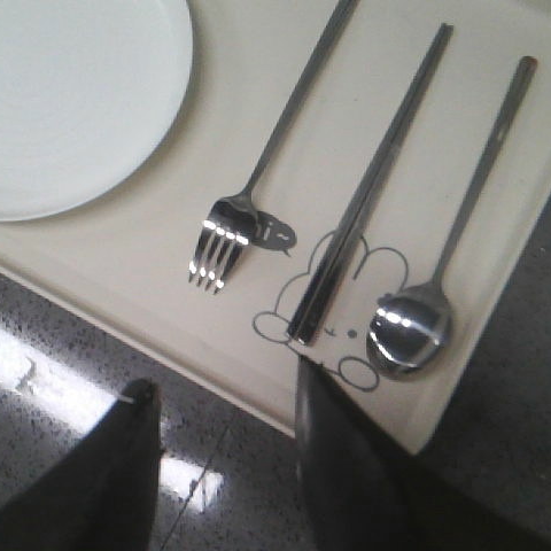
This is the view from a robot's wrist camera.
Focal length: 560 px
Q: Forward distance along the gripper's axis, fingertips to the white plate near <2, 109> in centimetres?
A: 22.4 cm.
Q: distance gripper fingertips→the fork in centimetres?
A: 17.6 cm.
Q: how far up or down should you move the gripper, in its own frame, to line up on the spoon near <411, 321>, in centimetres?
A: Down 5.0 cm.
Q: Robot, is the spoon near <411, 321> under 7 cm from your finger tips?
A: No.
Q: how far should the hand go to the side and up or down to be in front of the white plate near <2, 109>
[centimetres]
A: Left 12.4 cm / up 4.0 cm.
